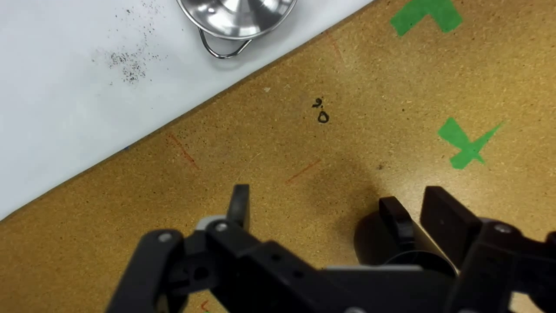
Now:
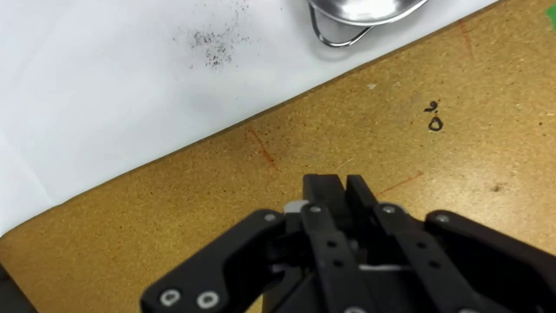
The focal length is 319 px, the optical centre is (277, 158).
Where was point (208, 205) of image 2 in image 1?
[140, 207]
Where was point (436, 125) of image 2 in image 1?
[323, 118]
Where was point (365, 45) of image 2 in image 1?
[253, 56]
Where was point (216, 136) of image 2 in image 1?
[140, 143]
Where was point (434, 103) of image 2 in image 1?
[319, 100]
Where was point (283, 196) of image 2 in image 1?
[207, 192]
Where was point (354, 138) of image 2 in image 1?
[259, 134]
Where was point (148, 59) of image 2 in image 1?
[71, 80]
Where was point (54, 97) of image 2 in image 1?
out of view
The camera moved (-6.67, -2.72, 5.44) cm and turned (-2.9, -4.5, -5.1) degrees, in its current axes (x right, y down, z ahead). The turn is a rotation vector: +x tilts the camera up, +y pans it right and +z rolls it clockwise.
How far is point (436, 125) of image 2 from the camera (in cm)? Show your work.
Match in image 1: (323, 118)
Lens distortion: small
Without the rotation = (323, 118) rotated by (2.9, 4.5, 5.1) degrees = (354, 106)
Disparity in x = 354 - 436 = -82 px
Pixels from centre = 354 - 277 = 77 px
Depth = (focal length * move right - pixels from centre * move ahead) / disparity = (319 * (-6.67) - 77 * 5.44) / (-82) = (-2127.73 - 418.88) / (-82) = -2546.61 / (-82) = 31.1 cm
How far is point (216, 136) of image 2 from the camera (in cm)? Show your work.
Match in image 1: (140, 143)
Lens distortion: small
Without the rotation = (140, 143) rotated by (2.9, 4.5, 5.1) degrees = (171, 117)
Disparity in x = 171 - 216 = -45 px
Pixels from centre = 171 - 277 = -106 px
Depth = (focal length * move right - pixels from centre * move ahead) / disparity = (319 * (-6.67) - (-106) * 5.44) / (-45) = (-2127.73 - (-576.64)) / (-45) = -1551.09 / (-45) = 34.5 cm
